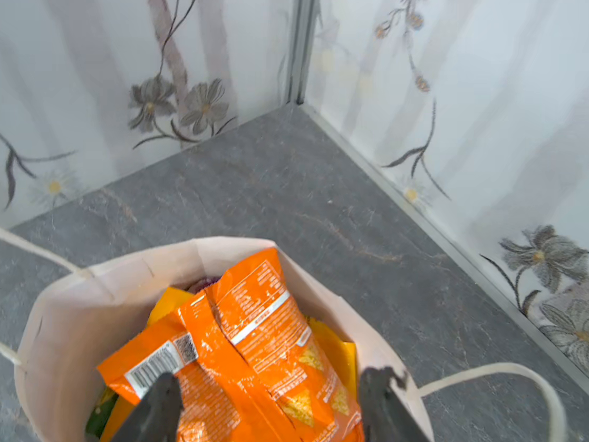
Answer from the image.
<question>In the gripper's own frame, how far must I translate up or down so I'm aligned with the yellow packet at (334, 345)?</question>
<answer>down by 11.2 centimetres</answer>
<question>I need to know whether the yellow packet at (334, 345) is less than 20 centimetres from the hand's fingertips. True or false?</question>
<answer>true</answer>
